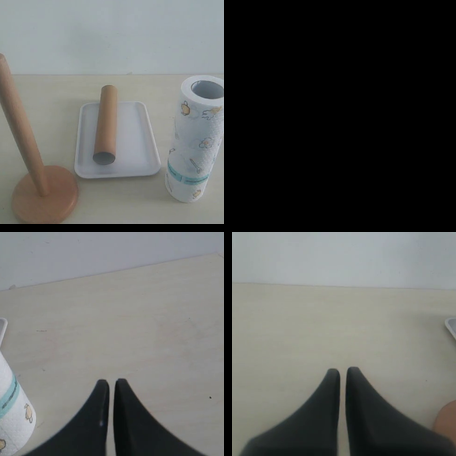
What's the distance to the spot at pixel 119,318 from the camera position (millimeters)? Return JSON.
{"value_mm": 463}
Answer this for the image: the spot at pixel 164,361 closer to the camera than the spot at pixel 175,318? Return JSON.
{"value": true}
Quick one: depth of the spot at pixel 110,396 (millimeters)? Return JSON.
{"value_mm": 103}
i need the depth for the spot at pixel 196,430
Answer in millimeters. Return JSON.
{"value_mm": 265}
Can you measure the spot at pixel 217,291 to the spot at pixel 183,363 (millimeters)? Return JSON.
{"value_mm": 236}
